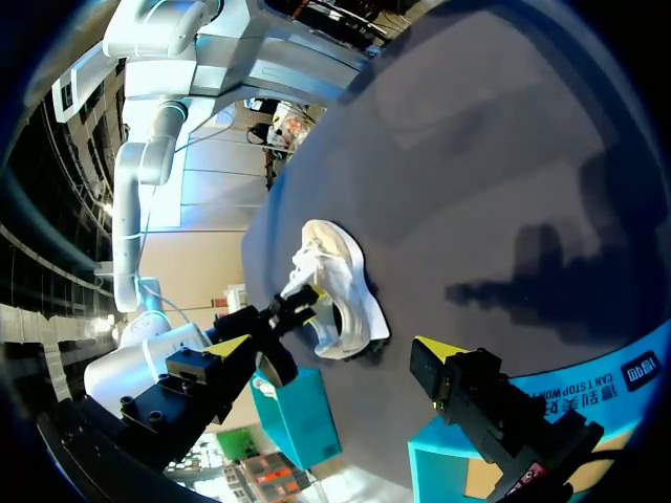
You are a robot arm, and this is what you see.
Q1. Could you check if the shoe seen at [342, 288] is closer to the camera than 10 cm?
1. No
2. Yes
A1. 1. No

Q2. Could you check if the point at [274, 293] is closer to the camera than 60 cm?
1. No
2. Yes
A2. 1. No

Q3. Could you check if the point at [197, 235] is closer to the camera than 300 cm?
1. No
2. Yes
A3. 2. Yes

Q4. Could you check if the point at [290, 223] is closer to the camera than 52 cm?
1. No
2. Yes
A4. 1. No

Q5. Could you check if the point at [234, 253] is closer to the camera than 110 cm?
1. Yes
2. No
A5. 2. No

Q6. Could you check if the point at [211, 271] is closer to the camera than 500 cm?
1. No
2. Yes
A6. 2. Yes

